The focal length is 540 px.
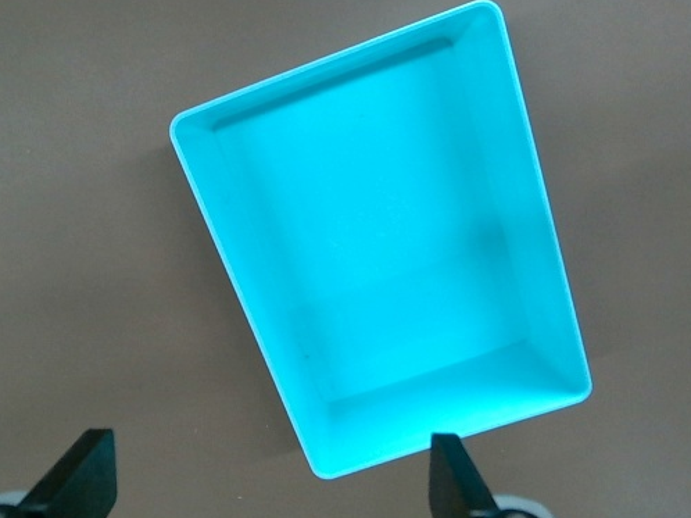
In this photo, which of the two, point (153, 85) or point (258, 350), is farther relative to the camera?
point (258, 350)

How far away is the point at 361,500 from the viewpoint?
58.2 cm

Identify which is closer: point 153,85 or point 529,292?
point 153,85

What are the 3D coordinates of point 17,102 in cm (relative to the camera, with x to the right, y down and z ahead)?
(-28.9, -13.8, 45.0)

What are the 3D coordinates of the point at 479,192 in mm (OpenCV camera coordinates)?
(121, -61, 494)

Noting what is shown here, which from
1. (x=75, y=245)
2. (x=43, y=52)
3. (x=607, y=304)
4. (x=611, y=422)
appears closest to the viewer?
(x=43, y=52)

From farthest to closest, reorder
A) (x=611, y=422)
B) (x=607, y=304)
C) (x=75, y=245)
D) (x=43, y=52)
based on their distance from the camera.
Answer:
(x=611, y=422) → (x=607, y=304) → (x=75, y=245) → (x=43, y=52)

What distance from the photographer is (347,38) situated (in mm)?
455

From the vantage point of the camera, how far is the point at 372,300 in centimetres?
51.8

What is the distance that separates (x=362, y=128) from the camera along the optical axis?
1.553 ft

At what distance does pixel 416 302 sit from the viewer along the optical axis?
52.1cm

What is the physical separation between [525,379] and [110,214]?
40.3 centimetres

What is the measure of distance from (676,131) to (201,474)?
0.57 m

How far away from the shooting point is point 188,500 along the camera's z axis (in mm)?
570

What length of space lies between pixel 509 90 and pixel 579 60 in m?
0.14

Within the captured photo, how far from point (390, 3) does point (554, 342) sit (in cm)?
32.1

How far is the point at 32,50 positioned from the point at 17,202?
135mm

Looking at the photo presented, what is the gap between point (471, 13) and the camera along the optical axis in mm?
367

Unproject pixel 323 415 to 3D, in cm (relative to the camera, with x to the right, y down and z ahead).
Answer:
(-2.1, 15.1, 52.0)

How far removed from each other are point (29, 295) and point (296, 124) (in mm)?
304

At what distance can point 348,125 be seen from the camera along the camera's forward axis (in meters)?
0.47

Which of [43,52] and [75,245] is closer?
[43,52]

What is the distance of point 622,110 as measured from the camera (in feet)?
1.60
